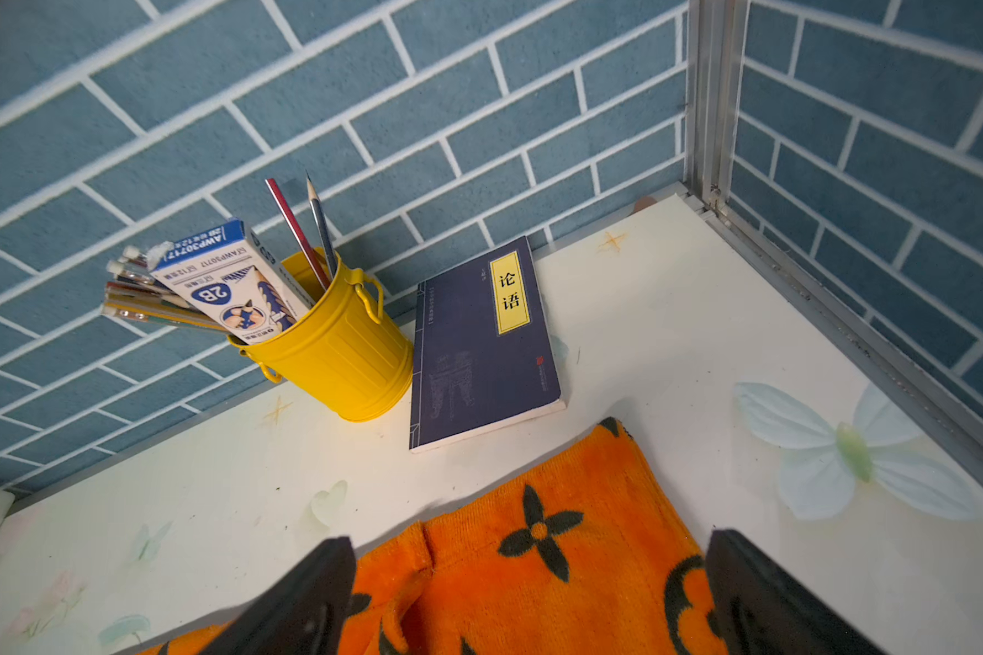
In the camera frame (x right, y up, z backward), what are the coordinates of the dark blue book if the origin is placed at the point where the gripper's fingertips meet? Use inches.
(-1.1, 0.6, -8.6)
